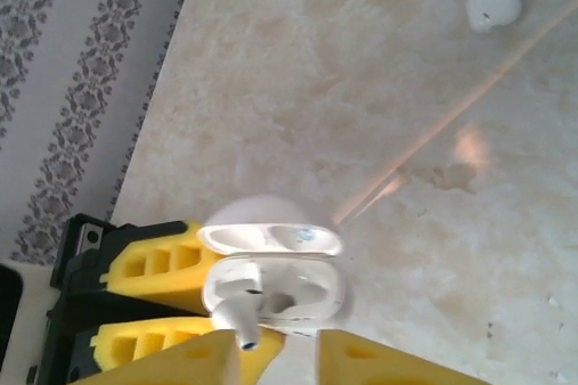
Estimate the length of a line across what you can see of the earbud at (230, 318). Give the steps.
Physical size: about 1.4 cm
Endpoints: (211, 317), (257, 320)
Size in the image = sqrt((257 - 211)^2 + (320 - 317)^2) = 46 px
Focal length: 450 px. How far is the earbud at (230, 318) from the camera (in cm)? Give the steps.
Depth = focal length * physical size / size in the image = 450 * 1.4 / 46 = 13.7 cm
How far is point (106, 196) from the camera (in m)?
0.792
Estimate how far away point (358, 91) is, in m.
0.497
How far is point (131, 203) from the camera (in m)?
0.708
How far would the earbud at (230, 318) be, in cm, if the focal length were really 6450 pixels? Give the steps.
Depth = focal length * physical size / size in the image = 6450 * 1.4 / 46 = 196.3 cm
